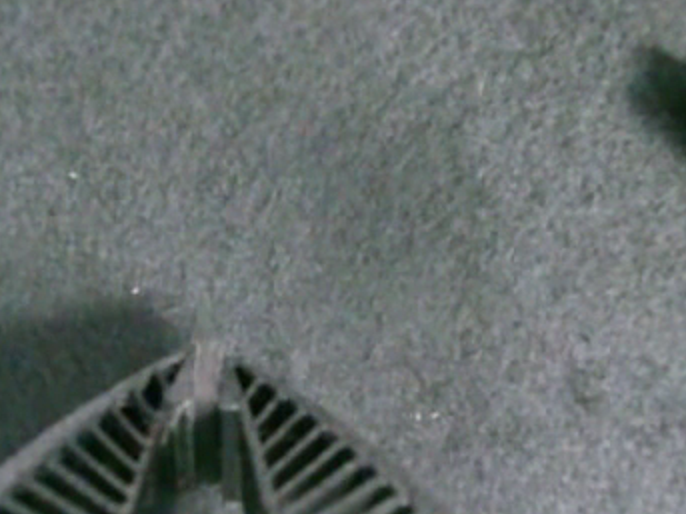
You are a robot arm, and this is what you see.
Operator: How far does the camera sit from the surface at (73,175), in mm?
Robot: 140mm
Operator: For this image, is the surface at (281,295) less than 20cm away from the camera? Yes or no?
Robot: Yes
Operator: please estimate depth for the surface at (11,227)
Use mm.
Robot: 140mm
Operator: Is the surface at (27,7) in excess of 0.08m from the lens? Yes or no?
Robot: Yes
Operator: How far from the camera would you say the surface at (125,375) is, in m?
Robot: 0.138m
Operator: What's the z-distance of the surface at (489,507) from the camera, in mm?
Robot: 135mm
